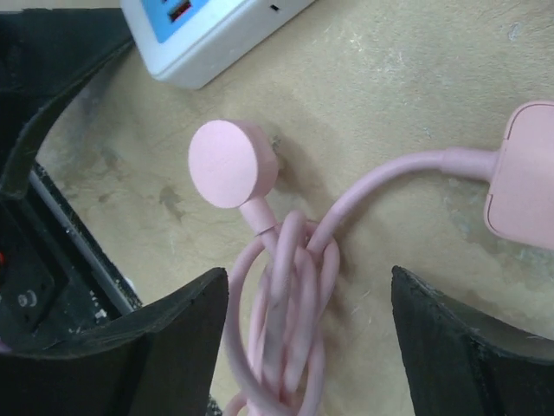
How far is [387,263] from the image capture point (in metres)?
0.162

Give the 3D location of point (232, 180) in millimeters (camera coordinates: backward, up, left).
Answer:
(-155, 11, 18)

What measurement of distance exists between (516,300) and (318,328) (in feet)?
0.270

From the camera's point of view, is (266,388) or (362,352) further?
(362,352)

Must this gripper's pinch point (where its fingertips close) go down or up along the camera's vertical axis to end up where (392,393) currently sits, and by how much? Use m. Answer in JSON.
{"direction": "down", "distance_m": 0.058}

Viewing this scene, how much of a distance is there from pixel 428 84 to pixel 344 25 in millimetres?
46

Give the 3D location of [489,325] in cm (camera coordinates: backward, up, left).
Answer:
(-8.2, -2.7, -4.9)

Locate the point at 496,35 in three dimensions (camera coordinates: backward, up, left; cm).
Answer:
(-13.2, 6.4, -8.1)

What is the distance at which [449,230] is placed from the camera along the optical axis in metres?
0.147

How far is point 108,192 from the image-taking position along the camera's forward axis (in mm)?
253

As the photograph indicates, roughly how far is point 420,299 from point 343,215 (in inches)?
2.37

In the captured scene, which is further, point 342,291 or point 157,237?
point 157,237

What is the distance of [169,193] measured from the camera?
0.226m

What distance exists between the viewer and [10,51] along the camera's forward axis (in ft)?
0.696

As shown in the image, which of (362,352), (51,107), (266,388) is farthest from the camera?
(51,107)

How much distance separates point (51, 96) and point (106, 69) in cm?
4.6

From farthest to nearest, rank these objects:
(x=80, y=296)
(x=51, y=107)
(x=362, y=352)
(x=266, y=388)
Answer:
(x=80, y=296) → (x=51, y=107) → (x=362, y=352) → (x=266, y=388)

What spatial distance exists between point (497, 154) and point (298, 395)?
0.415ft

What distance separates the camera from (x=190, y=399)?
10.5 centimetres

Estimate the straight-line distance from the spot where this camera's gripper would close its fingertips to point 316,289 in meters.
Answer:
0.014

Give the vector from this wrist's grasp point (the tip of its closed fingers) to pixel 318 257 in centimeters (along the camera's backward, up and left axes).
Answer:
(-1.8, 0.6, -0.6)

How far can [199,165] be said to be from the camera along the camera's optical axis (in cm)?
16.2

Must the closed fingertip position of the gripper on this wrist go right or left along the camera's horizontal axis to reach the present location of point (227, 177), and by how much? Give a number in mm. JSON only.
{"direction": "left", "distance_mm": 32}

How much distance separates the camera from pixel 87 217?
0.268 metres

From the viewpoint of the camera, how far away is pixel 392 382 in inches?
6.56

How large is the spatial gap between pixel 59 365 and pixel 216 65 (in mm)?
161

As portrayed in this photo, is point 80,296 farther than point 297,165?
Yes
